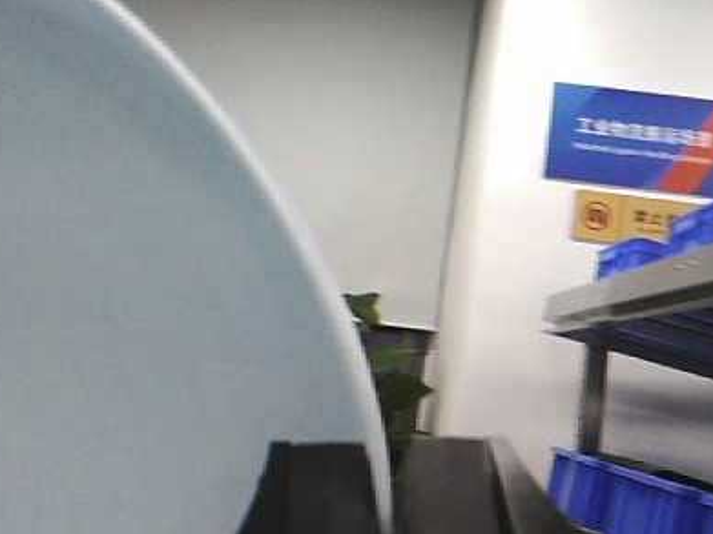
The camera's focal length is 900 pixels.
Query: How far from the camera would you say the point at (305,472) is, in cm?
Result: Depth: 10.1 centimeters.
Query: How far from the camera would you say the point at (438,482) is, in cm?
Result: Depth: 10.1 centimeters.
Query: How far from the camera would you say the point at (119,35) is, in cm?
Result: Depth: 12.1 centimeters.
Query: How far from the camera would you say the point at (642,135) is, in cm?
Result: Depth: 238.5 centimeters.
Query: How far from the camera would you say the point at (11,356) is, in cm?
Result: Depth: 14.8 centimeters.
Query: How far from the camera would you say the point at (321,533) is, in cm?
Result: Depth: 9.0 centimeters.
